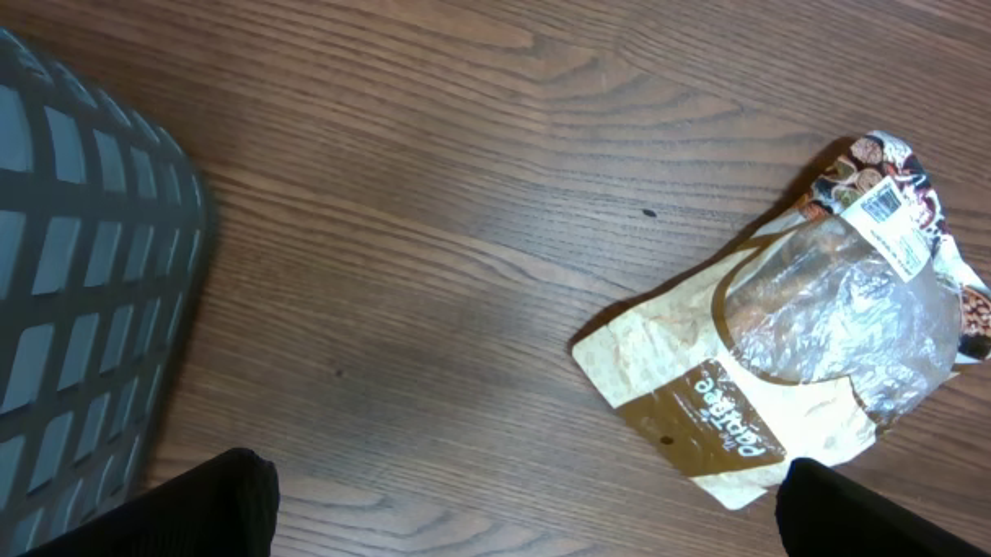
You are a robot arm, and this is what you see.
Prompt: The small barcode seen at (x=882, y=204) vs. the packet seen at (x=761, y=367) — which is nearer the gripper?
Response: packet

